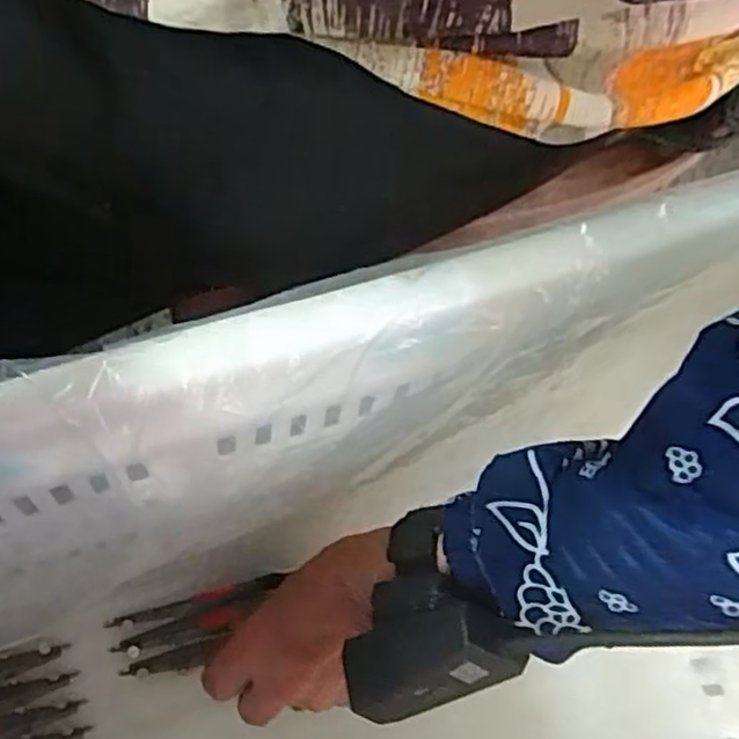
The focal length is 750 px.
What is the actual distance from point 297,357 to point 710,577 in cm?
13.6

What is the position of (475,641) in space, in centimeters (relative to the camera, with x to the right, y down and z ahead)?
(3.5, 9.3, 24.7)

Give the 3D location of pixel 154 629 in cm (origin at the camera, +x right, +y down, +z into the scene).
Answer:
(-12.2, 14.9, 39.1)

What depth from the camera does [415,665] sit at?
269 mm

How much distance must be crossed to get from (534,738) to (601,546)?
20.1 cm

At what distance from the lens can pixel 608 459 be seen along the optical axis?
0.259 metres

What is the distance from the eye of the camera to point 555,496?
0.270 meters

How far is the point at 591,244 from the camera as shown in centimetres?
23.2

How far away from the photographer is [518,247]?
8.93 inches

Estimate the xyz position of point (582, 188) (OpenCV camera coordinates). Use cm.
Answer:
(10.5, -8.6, 44.1)

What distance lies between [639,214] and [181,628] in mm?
302

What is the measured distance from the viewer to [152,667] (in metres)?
0.379

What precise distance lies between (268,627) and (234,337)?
0.178 metres

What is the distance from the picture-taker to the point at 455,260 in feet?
0.723

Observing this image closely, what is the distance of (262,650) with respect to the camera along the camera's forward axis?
32.4 centimetres

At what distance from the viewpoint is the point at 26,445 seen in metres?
0.190
